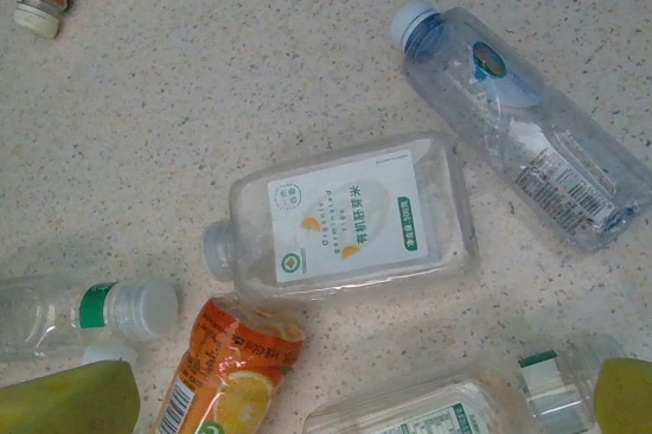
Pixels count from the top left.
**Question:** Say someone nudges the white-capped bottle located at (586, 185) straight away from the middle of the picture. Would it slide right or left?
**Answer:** right

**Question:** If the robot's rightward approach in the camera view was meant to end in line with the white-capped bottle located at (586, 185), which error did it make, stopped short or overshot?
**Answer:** stopped short

